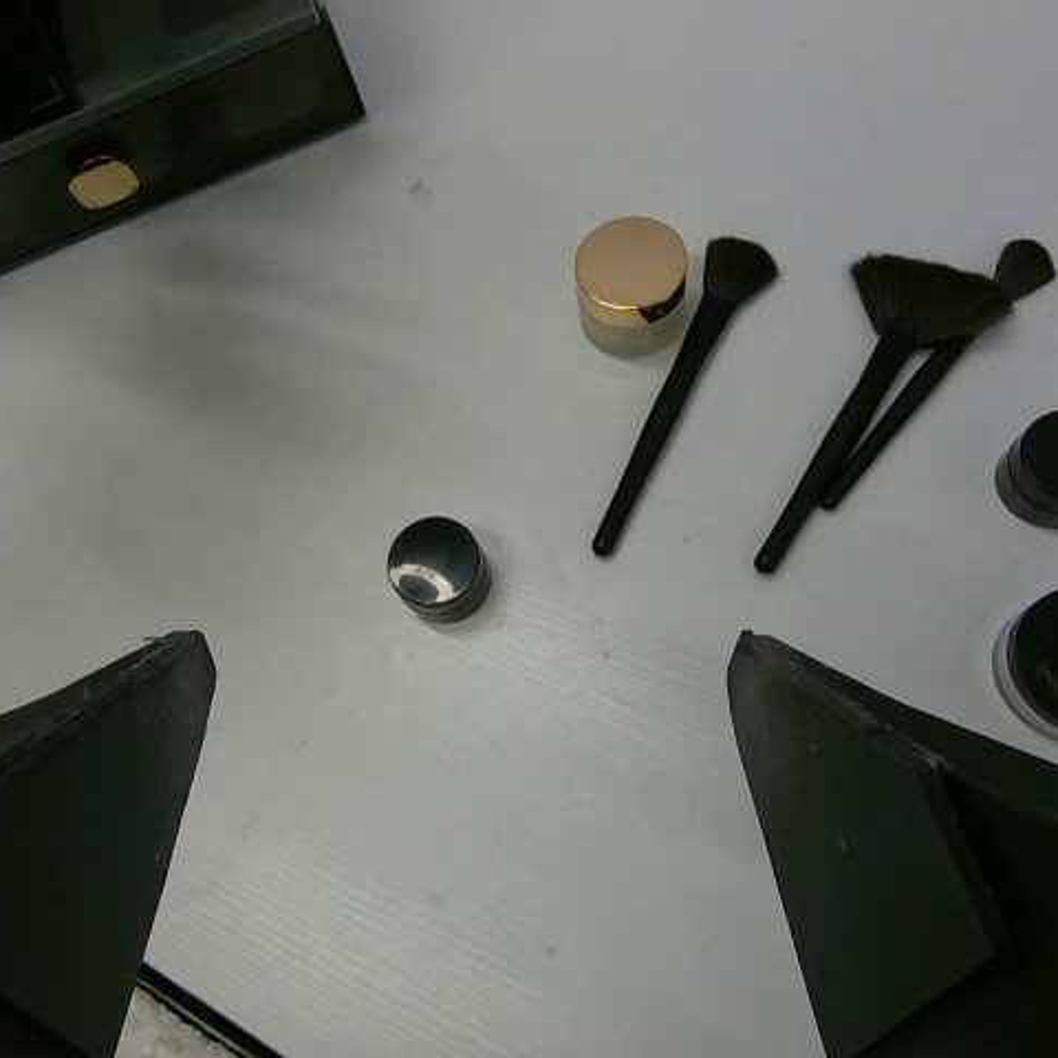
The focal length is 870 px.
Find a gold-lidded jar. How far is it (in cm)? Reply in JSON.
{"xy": [631, 263], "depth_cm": 42.5}
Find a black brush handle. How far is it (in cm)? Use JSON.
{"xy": [715, 314], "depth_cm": 44.9}
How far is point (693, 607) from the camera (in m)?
0.407
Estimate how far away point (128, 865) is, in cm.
11.3
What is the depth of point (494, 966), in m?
0.371
